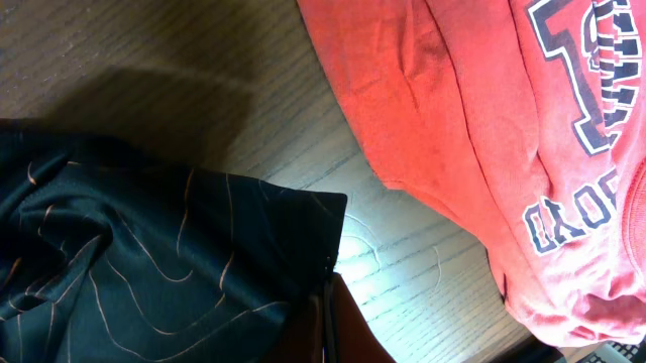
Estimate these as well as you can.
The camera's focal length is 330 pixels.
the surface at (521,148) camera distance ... 17.4 centimeters.
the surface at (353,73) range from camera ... 15.2 centimeters.
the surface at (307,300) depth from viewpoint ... 7.5 centimeters.
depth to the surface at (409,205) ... 19.0 centimeters.
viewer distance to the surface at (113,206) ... 13.2 centimeters.
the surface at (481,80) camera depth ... 15.5 centimeters.
